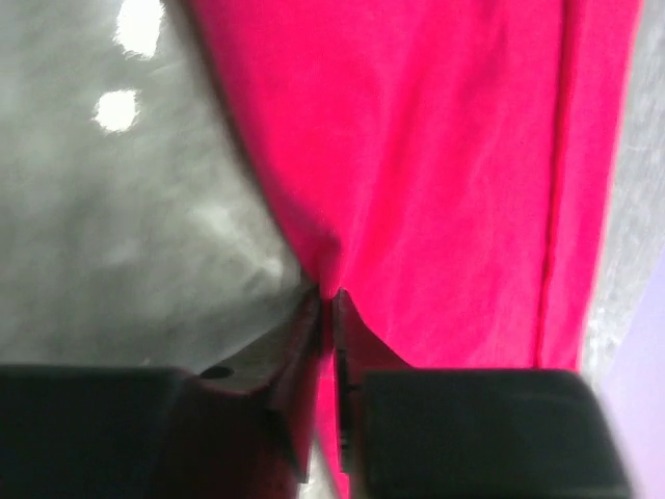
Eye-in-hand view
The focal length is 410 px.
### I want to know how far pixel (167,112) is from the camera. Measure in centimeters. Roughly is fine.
About 10 centimeters.

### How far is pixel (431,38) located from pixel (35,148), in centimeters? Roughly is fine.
About 13 centimeters.

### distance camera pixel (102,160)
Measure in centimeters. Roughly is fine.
About 9 centimeters.

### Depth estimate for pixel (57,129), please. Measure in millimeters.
About 86 millimeters.

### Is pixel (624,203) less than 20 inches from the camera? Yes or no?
Yes.

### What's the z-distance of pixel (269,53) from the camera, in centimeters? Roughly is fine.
About 11 centimeters.

